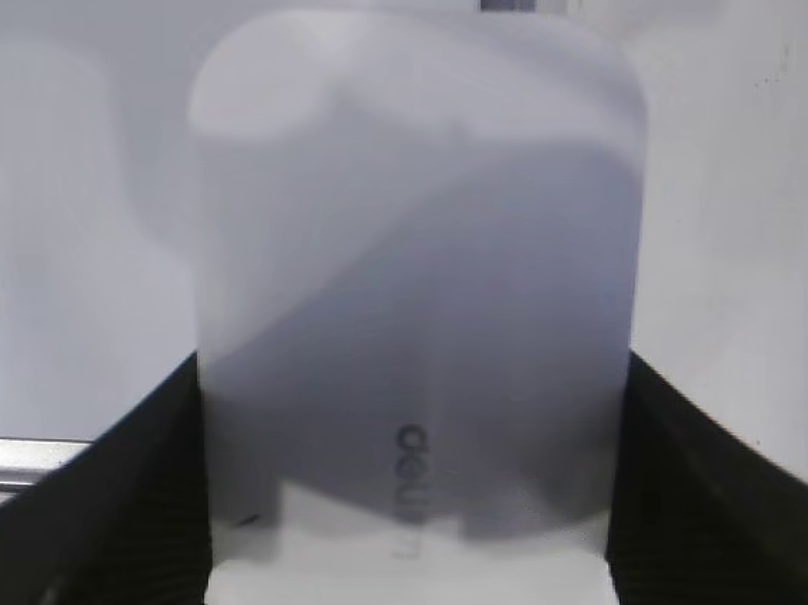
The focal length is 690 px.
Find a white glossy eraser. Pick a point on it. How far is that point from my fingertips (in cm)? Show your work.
Where the fingertips would meet: pixel (409, 385), depth ≈ 12.1 cm
White glossy eraser: pixel (413, 279), depth ≈ 10.7 cm
Forward = object depth - fingertip depth = 10.7 - 12.1 = -1.4 cm
Right of the fingertips ≈ 0.1 cm
Down from the fingertips ≈ -1.9 cm
Total distance = √(forward² + right² + down²) = √((-1.4)² + 0.1² + (-1.9)²) = 2.4 cm
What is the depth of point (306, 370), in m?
0.109
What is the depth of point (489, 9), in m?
0.236
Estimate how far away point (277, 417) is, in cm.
11.1
